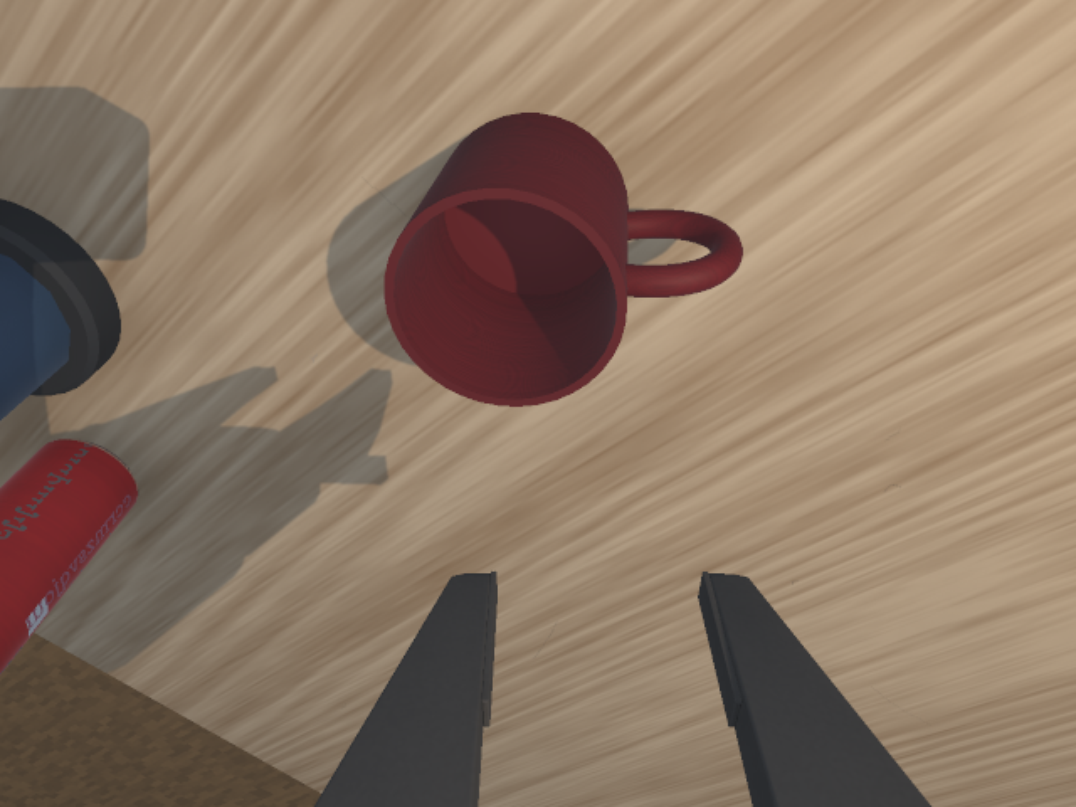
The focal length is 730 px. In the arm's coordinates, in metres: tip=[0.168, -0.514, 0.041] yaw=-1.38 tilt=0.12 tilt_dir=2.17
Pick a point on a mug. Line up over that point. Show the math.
Mug: pixel (528, 269)
Where the gripper would land: (614, 263)
Gap right in the picture ~ -0.033 m
Gap up in the picture ~ -0.038 m
Picture right, in the arm's axes = (cos(yaw), sin(yaw)) = (cos(-1.38), sin(-1.38)) = (0.190, -0.982)
Picture up, in the arm's axes = (-sin(yaw), cos(yaw)) = (0.982, 0.190)
Move = gap right * picture right + gap up * picture up = -0.033 * (0.190, -0.982) + (-0.038) * (0.982, 0.190) = (-0.044, 0.025) m
Goal = tip + move = (0.168, -0.514) + (-0.044, 0.025) = (0.124, -0.489) m
Length of the move = sqrt((-0.044)**2 + 0.025**2) = 0.051 m
Already lined up (within 0.02 m)? 0.051 >= 0.02, so no
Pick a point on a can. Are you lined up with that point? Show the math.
Can: pixel (54, 530)
Where the gripper would land: (614, 263)
Gap right in the picture ~ -0.248 m
Gap up in the picture ~ -0.156 m
Picture right, in the arm's axes = (cos(yaw), sin(yaw)) = (cos(-1.38), sin(-1.38)) = (0.190, -0.982)
Picture up, in the arm's axes = (-sin(yaw), cos(yaw)) = (0.982, 0.190)
Move = gap right * picture right + gap up * picture up = -0.248 * (0.190, -0.982) + (-0.156) * (0.982, 0.190) = (-0.200, 0.214) m
Goal = tip + move = (0.168, -0.514) + (-0.200, 0.214) = (-0.032, -0.300) m
Length of the move = sqrt((-0.200)**2 + 0.214**2) = 0.293 m
Lined up (within 0.02 m)? 0.293 >= 0.02, so no
